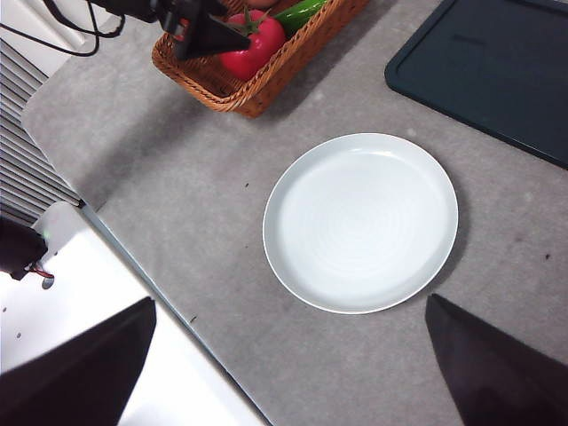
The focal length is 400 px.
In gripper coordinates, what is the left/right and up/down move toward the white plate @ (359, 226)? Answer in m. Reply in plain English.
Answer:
The sideways and vertical offset from the gripper's axis to the white plate @ (359, 226) is 0.066 metres to the right and 0.082 metres down.
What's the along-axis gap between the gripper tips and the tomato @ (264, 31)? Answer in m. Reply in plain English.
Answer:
Depth-wise, along the approach, the tomato @ (264, 31) lies in front of the fingers by 0.401 metres.
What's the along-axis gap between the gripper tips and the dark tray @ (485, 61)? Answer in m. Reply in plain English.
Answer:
Depth-wise, along the approach, the dark tray @ (485, 61) lies in front of the fingers by 0.337 metres.
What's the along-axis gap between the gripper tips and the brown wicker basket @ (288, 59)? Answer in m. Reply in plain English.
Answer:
Depth-wise, along the approach, the brown wicker basket @ (288, 59) lies in front of the fingers by 0.372 metres.
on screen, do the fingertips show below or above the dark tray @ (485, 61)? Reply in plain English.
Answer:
In the photo, the fingertips are below the dark tray @ (485, 61).
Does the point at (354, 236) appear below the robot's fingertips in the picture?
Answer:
No.
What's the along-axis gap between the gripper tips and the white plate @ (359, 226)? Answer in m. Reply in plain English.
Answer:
Depth-wise, along the approach, the white plate @ (359, 226) lies in front of the fingers by 0.253 metres.
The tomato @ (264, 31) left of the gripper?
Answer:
yes
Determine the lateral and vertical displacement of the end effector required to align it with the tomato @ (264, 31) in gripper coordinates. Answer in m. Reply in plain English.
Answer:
To center the tomato @ (264, 31) on the tool axis, the gripper moves 0.030 metres to the left and 0.098 metres up.
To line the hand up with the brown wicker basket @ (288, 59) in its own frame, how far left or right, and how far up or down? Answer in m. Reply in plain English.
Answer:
The in-plane displacement from the gripper axis to the brown wicker basket @ (288, 59) amounts to 0.003 metres to the left and 0.068 metres up.
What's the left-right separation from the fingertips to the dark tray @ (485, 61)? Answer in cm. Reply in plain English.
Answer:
The arm's lateral step to align the jaws with the dark tray @ (485, 61) is 20.0 centimetres to the right.
